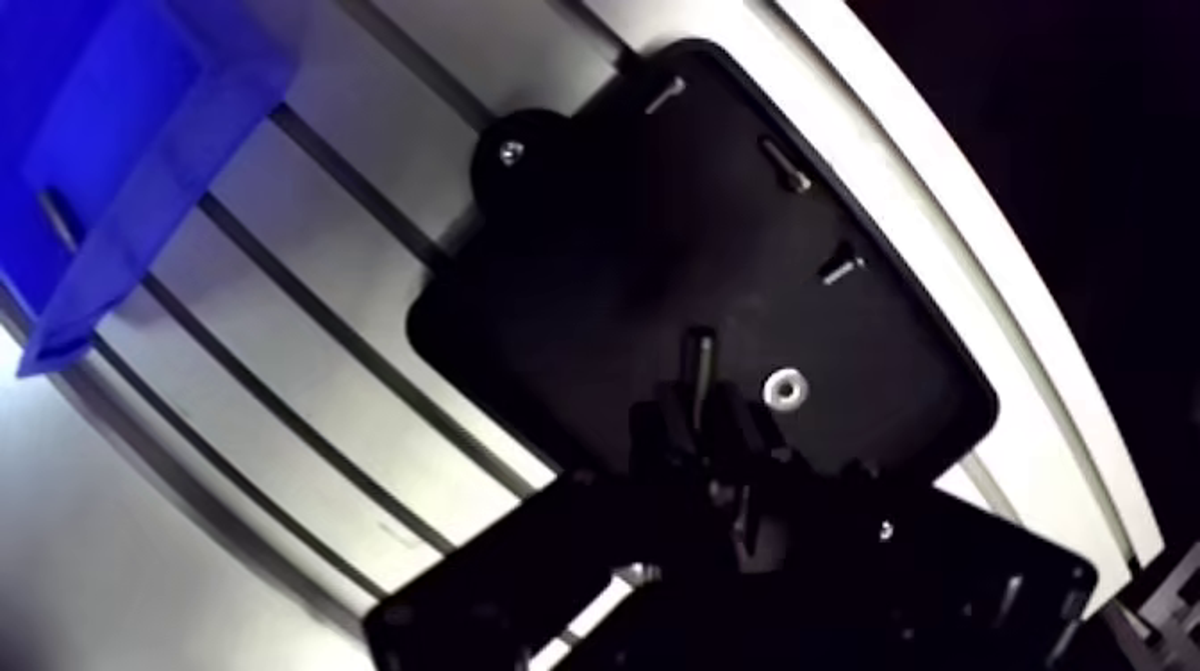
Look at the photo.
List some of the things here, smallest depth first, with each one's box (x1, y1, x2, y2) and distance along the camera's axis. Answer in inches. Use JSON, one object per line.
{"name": "metal bolt", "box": [761, 137, 812, 195], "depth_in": 8.7}
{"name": "blue plastic bin", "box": [0, 0, 295, 375], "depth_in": 9.1}
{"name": "black plastic tray", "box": [409, 41, 998, 482], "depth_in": 9.2}
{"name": "metal bolt", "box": [38, 189, 80, 253], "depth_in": 9.4}
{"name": "silver metal washer", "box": [762, 368, 811, 412], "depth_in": 10.1}

